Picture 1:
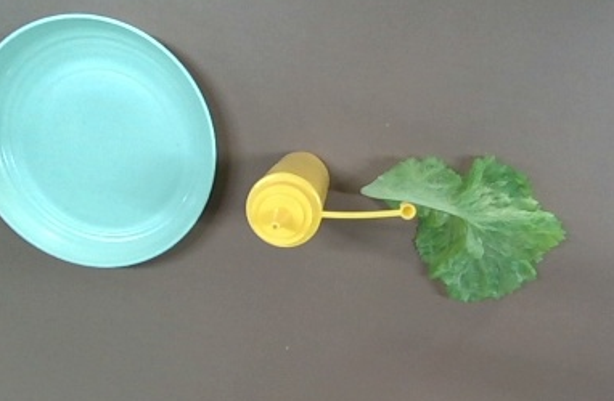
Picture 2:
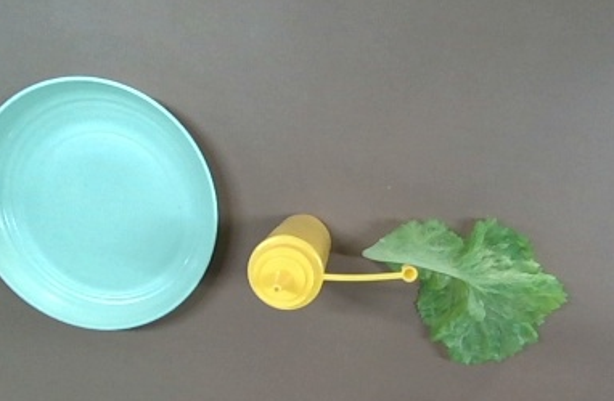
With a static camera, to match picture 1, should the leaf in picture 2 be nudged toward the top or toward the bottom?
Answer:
Toward the top
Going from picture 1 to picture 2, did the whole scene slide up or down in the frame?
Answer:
Down
